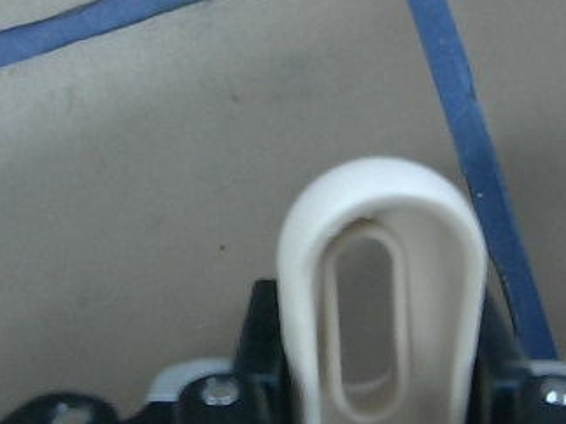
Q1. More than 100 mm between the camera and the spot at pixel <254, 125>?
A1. Yep.

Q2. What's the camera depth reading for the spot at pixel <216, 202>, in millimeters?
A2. 219 mm.

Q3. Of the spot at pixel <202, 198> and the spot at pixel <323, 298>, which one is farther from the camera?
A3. The spot at pixel <202, 198>.

